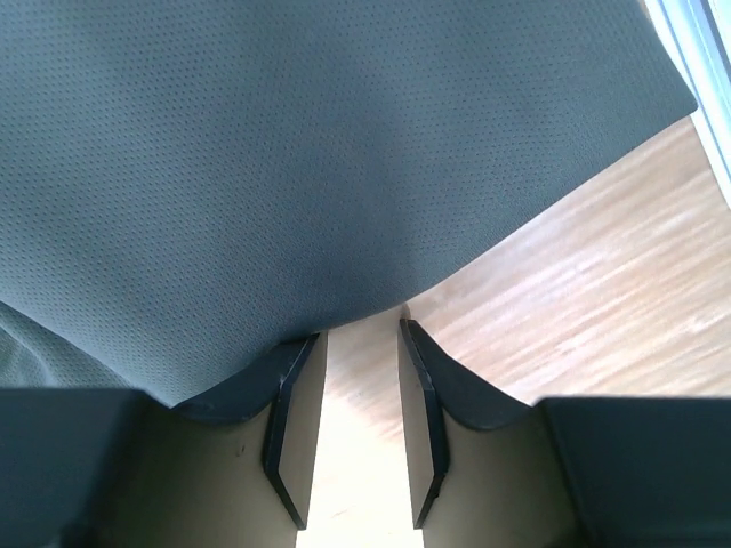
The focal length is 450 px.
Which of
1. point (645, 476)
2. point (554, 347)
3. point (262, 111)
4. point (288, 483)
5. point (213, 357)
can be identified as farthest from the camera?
point (554, 347)

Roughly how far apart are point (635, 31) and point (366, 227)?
0.271ft

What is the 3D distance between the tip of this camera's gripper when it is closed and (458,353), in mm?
38

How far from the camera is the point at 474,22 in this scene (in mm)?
105

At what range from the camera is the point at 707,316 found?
0.497ft

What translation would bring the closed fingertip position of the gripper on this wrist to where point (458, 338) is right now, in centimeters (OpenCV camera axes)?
(3.5, 0.5, 0.6)

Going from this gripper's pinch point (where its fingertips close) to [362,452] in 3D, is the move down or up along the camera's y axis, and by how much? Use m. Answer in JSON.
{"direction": "down", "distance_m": 0.053}

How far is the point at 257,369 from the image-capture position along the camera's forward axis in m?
0.10

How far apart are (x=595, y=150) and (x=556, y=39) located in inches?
1.26

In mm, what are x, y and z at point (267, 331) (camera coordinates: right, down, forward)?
(-29, 17, 131)

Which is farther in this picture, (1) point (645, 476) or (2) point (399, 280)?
(2) point (399, 280)

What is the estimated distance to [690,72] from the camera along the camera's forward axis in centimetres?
12.3

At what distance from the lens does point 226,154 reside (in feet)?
0.36

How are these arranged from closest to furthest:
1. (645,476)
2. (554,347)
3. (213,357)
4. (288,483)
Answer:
(645,476)
(288,483)
(213,357)
(554,347)

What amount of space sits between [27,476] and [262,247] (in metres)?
0.09

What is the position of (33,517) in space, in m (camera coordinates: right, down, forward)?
(-0.022, 0.016, 0.030)

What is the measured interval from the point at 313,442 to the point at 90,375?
3.11 inches

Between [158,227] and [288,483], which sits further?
[158,227]

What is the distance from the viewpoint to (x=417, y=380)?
93mm

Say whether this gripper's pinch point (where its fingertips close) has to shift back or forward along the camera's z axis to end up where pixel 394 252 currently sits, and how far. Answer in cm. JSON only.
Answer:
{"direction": "back", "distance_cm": 1.9}

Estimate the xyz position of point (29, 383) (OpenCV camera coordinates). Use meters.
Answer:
(-0.114, 0.037, 0.149)

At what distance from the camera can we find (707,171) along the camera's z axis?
0.13m

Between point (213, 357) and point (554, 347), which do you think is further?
point (554, 347)

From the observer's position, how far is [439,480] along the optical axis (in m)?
0.07

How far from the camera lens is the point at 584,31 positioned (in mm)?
107

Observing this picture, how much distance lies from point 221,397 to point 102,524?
1.84 inches

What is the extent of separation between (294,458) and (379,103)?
8.5 cm
